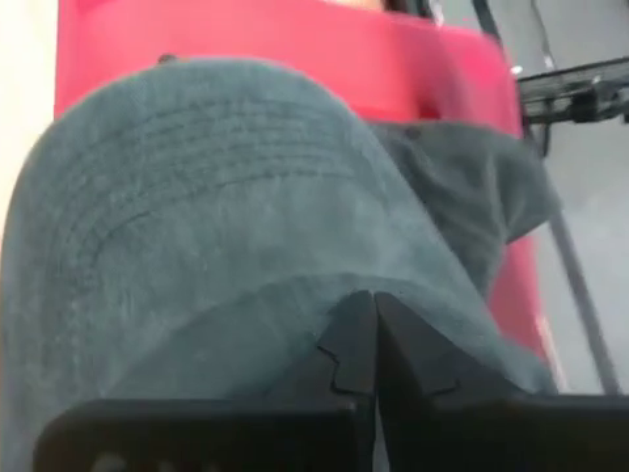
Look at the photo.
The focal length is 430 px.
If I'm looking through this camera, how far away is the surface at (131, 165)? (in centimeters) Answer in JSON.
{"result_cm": 11.2}
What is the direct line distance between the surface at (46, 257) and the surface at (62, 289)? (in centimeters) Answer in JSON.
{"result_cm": 1.1}
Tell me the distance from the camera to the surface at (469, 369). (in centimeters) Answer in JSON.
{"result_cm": 6.5}
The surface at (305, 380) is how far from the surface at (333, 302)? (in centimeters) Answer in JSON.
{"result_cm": 3.6}
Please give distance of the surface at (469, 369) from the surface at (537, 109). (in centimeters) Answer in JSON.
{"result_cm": 128.6}
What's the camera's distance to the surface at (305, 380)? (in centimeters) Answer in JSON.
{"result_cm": 6.3}
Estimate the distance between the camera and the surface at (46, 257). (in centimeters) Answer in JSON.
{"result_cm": 11.5}
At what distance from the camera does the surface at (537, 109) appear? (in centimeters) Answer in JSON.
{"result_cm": 114.4}
